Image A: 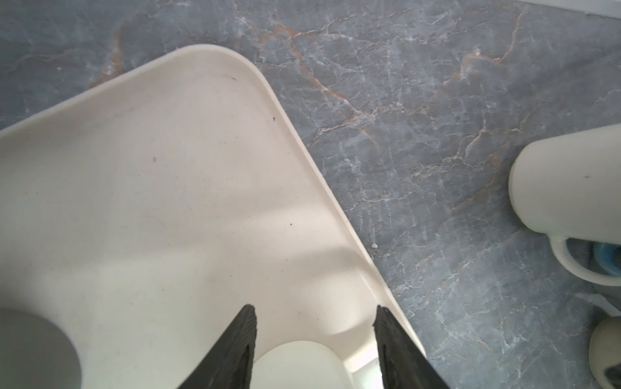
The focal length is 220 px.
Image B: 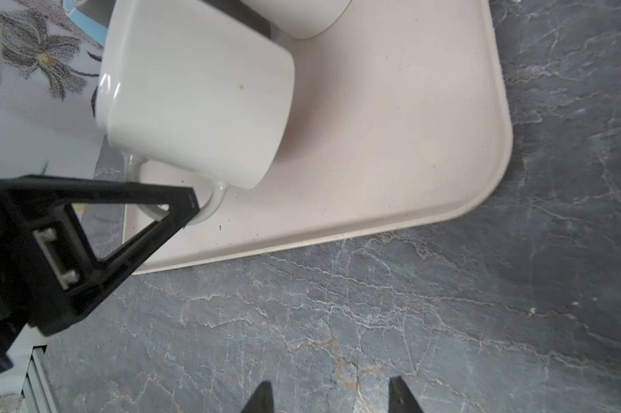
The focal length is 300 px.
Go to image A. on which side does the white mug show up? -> right
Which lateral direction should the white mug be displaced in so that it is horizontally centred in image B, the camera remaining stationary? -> right
